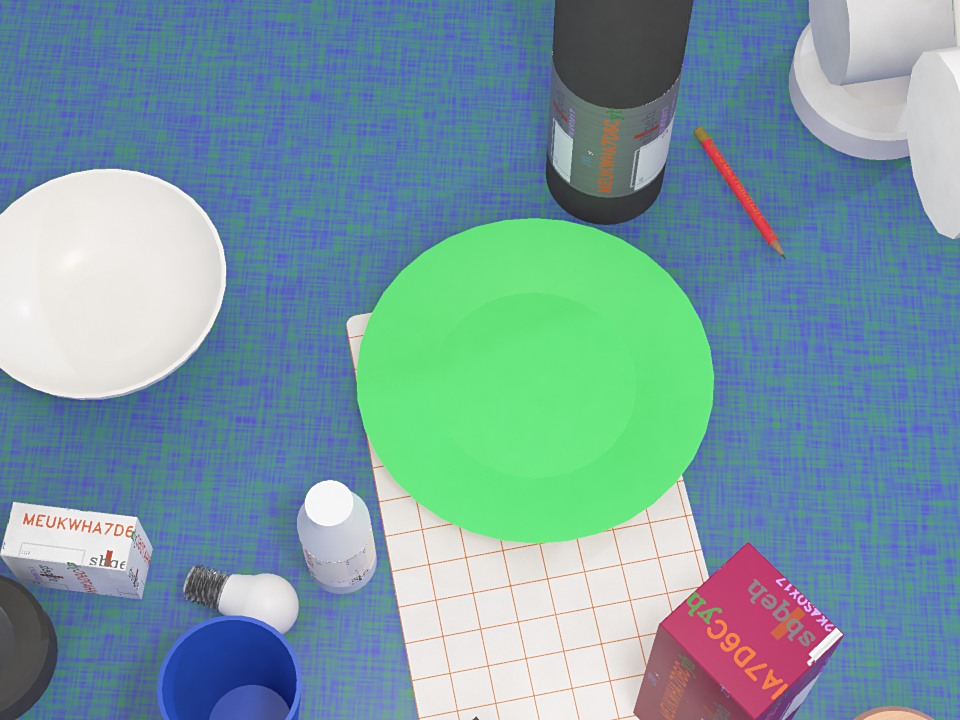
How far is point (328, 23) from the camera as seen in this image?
1407 millimetres

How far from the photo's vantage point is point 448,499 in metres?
1.219

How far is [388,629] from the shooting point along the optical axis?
1.199 metres

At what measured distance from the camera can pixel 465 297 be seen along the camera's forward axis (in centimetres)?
129.4

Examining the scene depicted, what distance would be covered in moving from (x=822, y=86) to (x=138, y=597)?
24.34 inches

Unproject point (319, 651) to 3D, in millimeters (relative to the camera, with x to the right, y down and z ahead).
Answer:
(-106, 193, 1193)

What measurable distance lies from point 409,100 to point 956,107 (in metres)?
0.562

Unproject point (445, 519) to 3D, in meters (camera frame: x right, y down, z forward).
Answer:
(-0.023, 0.107, 1.209)

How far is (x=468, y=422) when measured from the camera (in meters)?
1.256

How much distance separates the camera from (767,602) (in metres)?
0.997

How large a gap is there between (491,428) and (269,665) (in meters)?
0.232

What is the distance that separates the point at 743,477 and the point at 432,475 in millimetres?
215

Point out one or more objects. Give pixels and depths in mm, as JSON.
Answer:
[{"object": "bowl", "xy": [105, 283], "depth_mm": 1306}, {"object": "box", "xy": [77, 550], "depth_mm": 1158}]

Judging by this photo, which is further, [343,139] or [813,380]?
[343,139]

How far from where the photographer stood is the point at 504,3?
4.640 ft

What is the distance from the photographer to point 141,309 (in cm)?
129.7

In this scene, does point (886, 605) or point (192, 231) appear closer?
point (886, 605)

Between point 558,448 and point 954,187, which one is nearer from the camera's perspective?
point 954,187
